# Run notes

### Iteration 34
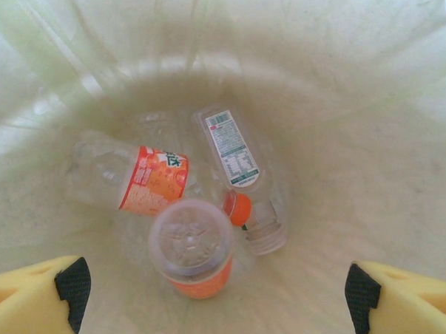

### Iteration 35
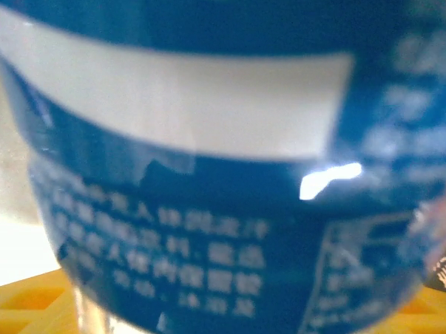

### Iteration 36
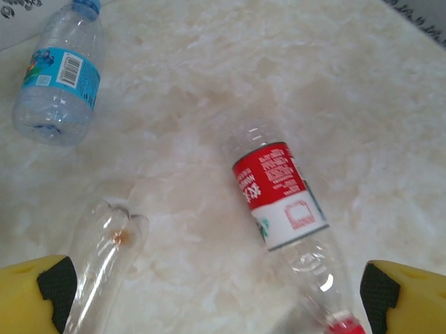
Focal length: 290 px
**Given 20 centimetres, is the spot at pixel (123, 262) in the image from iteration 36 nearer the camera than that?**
No

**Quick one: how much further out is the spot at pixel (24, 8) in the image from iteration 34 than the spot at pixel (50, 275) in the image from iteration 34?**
About 6.3 centimetres

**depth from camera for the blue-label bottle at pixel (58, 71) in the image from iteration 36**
About 28.0 centimetres

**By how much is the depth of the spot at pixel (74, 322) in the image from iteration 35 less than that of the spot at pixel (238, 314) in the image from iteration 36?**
21.8 centimetres

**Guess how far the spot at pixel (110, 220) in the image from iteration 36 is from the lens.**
About 27.7 centimetres

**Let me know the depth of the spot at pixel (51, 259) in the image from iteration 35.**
About 11.0 centimetres

